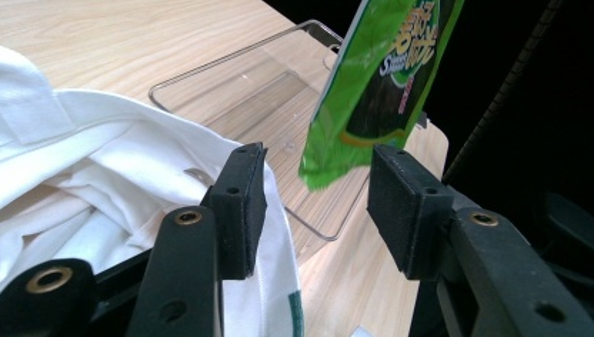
**What's the distance from my viewpoint to the surface at [189, 242]?**
approximately 6.5 cm

**camera to the surface at [390, 106] distance pls**
approximately 16.6 cm

**How far is the surface at [421, 269] from where the picture was taken?**
approximately 8.5 cm

